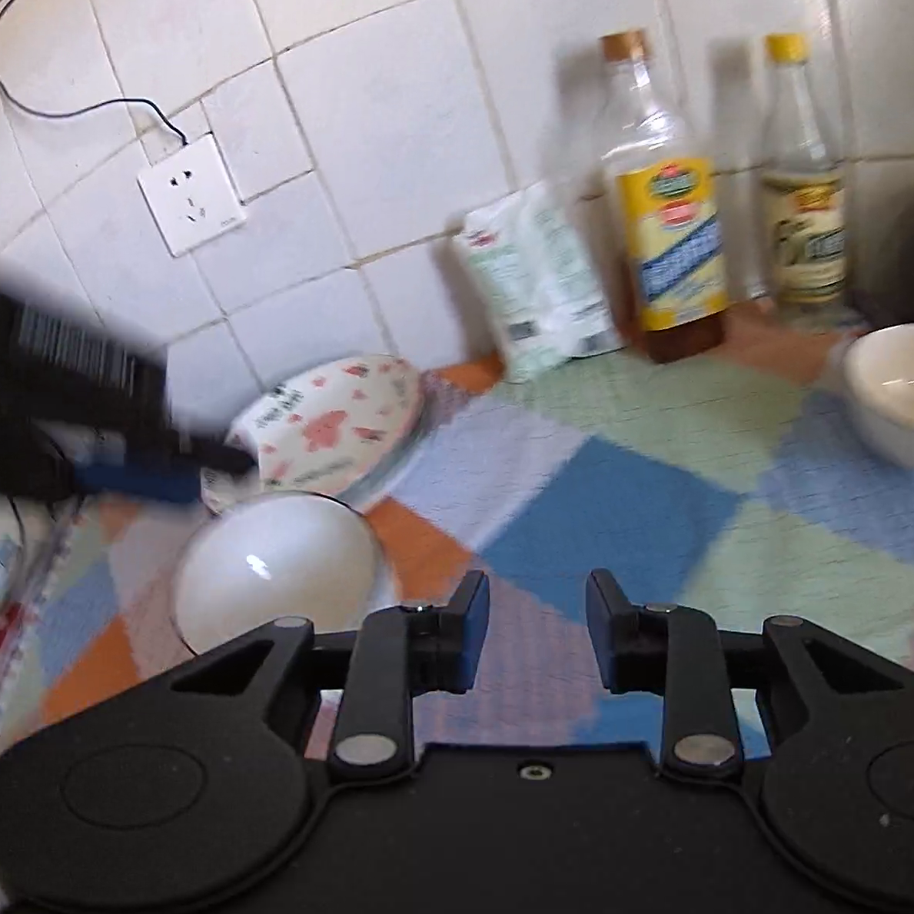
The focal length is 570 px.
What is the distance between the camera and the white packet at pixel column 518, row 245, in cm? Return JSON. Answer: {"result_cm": 43.8}
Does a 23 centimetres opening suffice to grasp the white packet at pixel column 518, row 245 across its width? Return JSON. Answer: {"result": true}
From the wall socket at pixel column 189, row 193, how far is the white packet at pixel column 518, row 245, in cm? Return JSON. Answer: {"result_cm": 30.5}
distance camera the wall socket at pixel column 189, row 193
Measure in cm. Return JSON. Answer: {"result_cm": 40.3}
